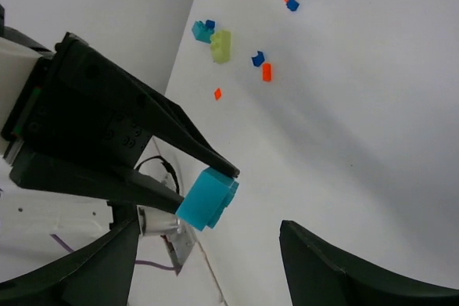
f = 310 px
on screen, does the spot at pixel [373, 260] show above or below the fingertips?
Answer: Below.
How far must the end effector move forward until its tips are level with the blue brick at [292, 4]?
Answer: 34.8 cm.
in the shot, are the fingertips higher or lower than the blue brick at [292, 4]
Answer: Lower.
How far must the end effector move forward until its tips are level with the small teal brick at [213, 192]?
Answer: 3.0 cm.
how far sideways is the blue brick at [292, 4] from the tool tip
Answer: Right: 10.7 cm.
